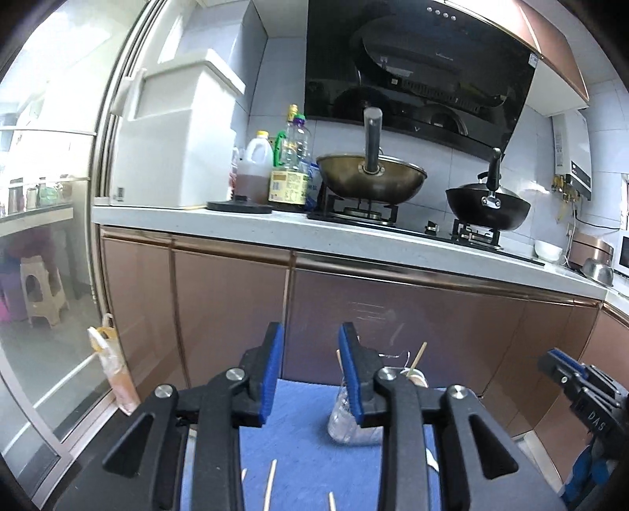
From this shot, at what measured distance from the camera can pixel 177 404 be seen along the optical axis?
0.210 feet

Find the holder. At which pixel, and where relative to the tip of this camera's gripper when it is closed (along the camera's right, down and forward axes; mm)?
(342, 423), offset (50, 221, 195)

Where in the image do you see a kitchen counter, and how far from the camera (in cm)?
(275, 228), 40.8 cm

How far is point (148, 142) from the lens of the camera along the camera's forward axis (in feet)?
1.274

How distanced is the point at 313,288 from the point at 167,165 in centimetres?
38.8

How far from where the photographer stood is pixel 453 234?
685mm

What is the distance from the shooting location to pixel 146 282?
47.2 cm

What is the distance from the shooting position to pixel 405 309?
435mm

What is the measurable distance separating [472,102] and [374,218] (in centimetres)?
63.8

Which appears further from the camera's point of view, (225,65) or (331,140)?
(331,140)

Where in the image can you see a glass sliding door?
(47, 236)

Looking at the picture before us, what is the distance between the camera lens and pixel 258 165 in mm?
661

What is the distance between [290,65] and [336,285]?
99.8 cm

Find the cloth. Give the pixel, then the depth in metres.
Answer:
[299, 444], 0.332 metres

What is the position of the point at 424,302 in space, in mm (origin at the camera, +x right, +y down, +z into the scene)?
(219, 73, 427)

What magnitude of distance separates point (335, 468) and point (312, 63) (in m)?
1.091

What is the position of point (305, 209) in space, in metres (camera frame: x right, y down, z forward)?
(-0.017, -0.166, 0.711)

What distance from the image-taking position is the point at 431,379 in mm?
478

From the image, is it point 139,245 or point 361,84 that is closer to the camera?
point 139,245

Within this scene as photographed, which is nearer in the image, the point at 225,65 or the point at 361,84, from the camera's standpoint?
the point at 225,65

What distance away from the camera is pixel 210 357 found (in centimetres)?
50.8
